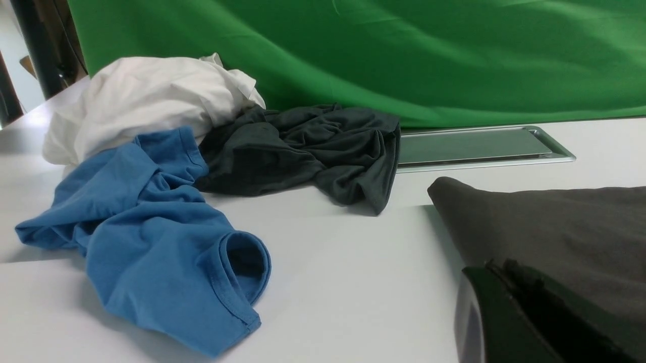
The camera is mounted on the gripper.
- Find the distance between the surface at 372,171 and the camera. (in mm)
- Around 528 millimeters.
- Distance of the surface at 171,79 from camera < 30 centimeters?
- no
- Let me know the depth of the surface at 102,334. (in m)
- Roughly 0.362 meters.
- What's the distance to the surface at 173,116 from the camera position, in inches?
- About 21.8 inches from the camera.
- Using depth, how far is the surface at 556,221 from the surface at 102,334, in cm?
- My estimate is 39.1 centimeters.
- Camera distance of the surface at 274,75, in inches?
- 25.8 inches, roughly.
